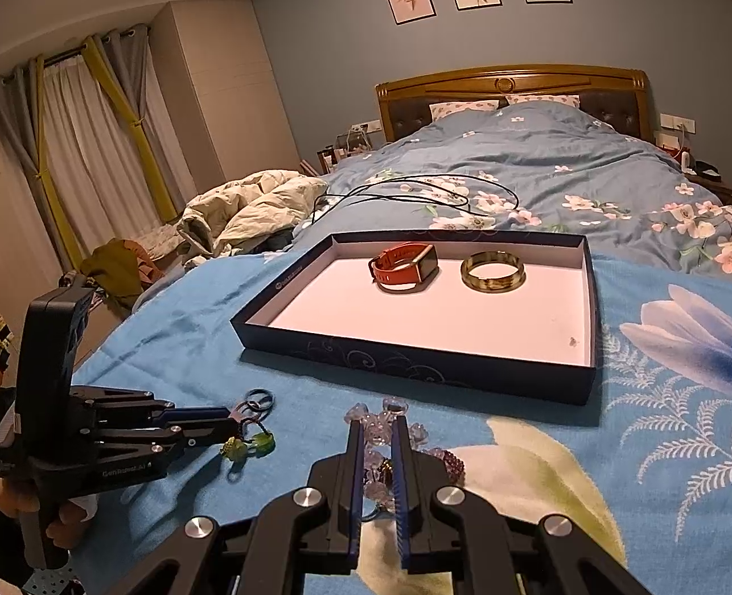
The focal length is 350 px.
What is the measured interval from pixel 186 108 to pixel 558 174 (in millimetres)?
2528

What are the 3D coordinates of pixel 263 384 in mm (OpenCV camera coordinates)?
(-84, 69, 270)

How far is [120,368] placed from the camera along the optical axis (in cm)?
36.0

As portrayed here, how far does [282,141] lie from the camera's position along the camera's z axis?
109.76 inches

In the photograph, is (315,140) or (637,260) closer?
(637,260)

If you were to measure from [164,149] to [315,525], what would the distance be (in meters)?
2.987

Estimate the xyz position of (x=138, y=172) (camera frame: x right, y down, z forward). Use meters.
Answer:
(-1.734, -1.021, 2.154)

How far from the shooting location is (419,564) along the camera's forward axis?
56mm

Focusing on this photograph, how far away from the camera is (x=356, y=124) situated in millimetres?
2546

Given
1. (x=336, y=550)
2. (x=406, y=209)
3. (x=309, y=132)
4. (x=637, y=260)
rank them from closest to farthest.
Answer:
(x=336, y=550)
(x=637, y=260)
(x=406, y=209)
(x=309, y=132)

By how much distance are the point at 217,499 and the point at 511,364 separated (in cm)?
20.0

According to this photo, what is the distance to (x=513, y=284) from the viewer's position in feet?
0.968

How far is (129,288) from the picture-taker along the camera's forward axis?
1740mm

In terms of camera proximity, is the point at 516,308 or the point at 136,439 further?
the point at 516,308

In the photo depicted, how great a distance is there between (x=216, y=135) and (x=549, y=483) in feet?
9.095

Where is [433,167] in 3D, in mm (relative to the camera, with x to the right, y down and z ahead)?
(194, -389, 970)

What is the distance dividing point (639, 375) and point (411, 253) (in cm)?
26.2

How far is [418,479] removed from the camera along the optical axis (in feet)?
0.259

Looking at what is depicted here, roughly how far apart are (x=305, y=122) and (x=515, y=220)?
2627 millimetres

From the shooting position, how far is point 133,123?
1.942m

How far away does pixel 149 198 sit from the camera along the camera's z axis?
226.8 cm

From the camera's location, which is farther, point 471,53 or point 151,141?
point 151,141

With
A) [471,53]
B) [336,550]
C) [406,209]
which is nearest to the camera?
[336,550]
